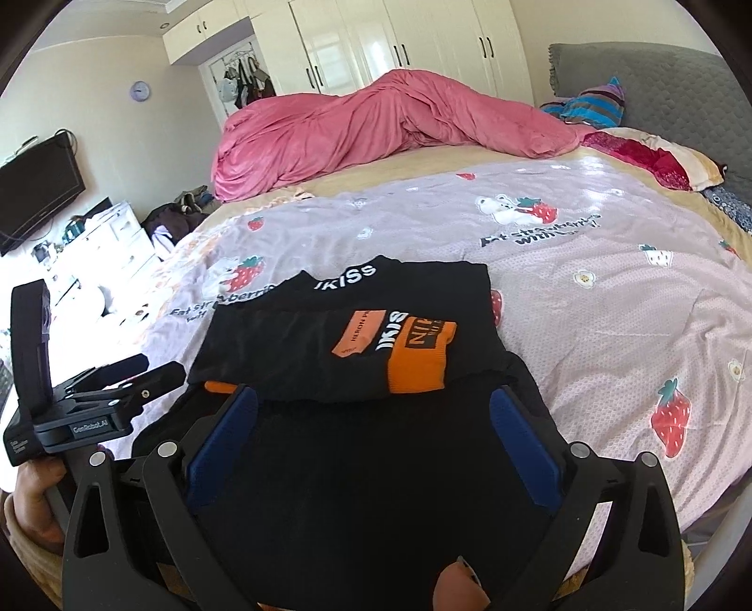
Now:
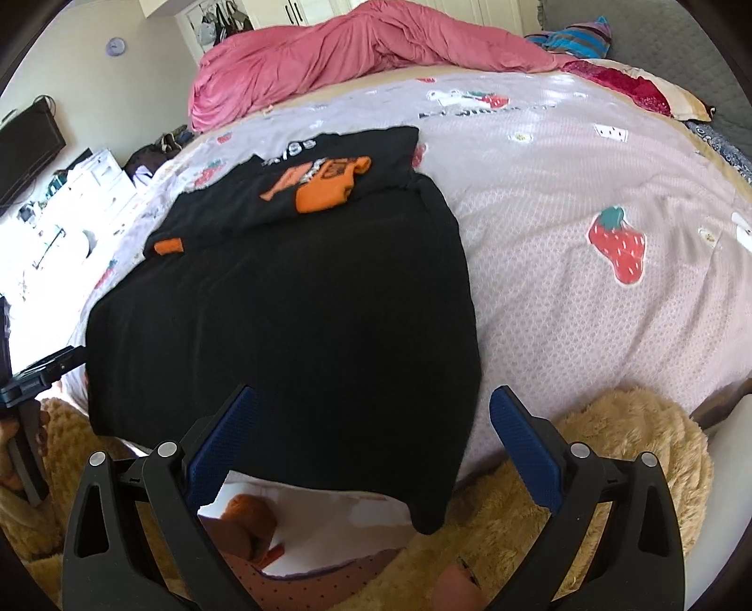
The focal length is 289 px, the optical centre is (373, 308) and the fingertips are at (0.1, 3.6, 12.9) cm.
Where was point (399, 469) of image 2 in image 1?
out of view
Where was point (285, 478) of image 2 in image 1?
out of view
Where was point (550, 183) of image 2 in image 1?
[618, 351]
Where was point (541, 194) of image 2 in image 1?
[617, 378]
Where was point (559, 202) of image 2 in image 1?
[631, 384]
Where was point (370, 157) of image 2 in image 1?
[455, 321]
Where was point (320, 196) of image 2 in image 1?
[413, 375]
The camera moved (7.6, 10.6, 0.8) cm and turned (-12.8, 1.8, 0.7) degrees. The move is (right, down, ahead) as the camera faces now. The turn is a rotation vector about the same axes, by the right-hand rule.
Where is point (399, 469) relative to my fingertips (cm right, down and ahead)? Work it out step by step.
In image 1: out of view, so can't triangulate
Estimated depth ≈ 13.8 cm
Right of the camera ≈ 1.4 cm
Down from the camera ≈ 8.7 cm
From the fingertips = (right, down, depth) − fingertips = (1.4, 8.7, 13.8) − (0.1, 3.6, 12.9) = (1.3, 5.1, 0.9) cm
Between the fingers? no
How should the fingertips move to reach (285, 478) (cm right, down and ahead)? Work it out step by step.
In image 1: out of view, so can't triangulate
Estimated depth ≈ 15.7 cm
Right of the camera ≈ -5.7 cm
Down from the camera ≈ 11.0 cm
From the fingertips = (right, down, depth) − fingertips = (-5.7, 11.0, 15.7) − (0.1, 3.6, 12.9) = (-5.8, 7.4, 2.8) cm
Between the fingers? no
